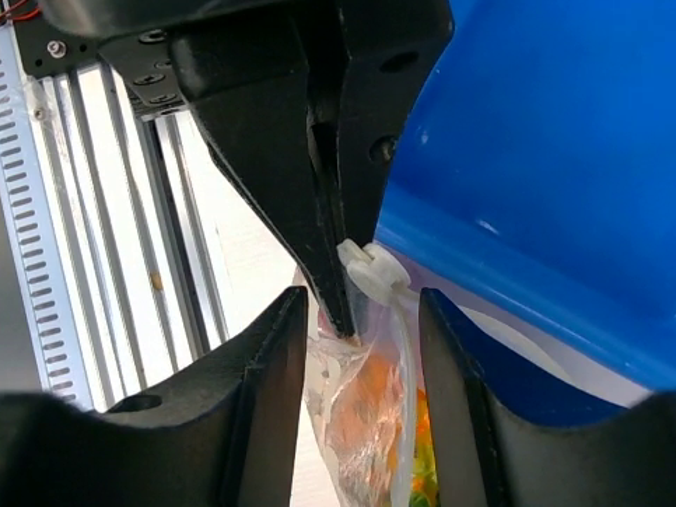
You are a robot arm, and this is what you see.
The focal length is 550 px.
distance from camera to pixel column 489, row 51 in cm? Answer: Roughly 40.1 cm.
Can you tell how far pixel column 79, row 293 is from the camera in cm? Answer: Around 45.3 cm.
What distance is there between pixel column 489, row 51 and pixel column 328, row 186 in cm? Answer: 31.6 cm
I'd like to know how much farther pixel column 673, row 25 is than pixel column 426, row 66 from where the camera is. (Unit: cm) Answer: Approximately 27.4 cm.
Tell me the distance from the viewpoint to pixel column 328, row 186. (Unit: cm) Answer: 14.1 cm.
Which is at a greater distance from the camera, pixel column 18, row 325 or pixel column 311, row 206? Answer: Pixel column 18, row 325, I'd say.
